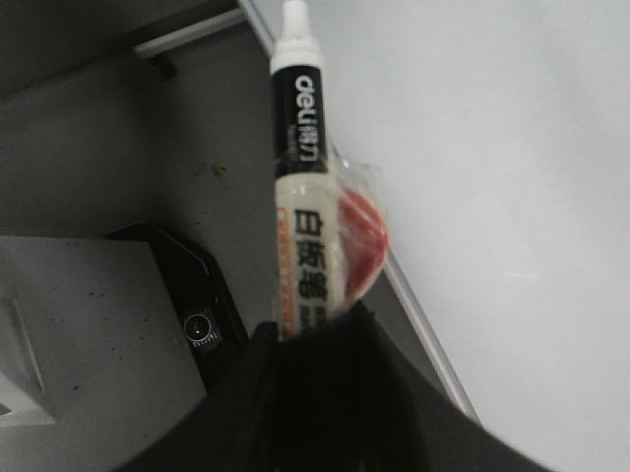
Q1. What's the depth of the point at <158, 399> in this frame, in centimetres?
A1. Close to 70.1 centimetres.

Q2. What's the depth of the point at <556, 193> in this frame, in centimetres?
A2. The depth is 31.1 centimetres.

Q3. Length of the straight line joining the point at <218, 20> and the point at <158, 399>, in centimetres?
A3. About 91.7 centimetres, straight-line.

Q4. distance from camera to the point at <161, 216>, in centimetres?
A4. Roughly 111.2 centimetres from the viewpoint.

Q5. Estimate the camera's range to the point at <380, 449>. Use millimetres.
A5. Maybe 65 millimetres.

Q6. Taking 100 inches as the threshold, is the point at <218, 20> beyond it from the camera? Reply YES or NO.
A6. NO

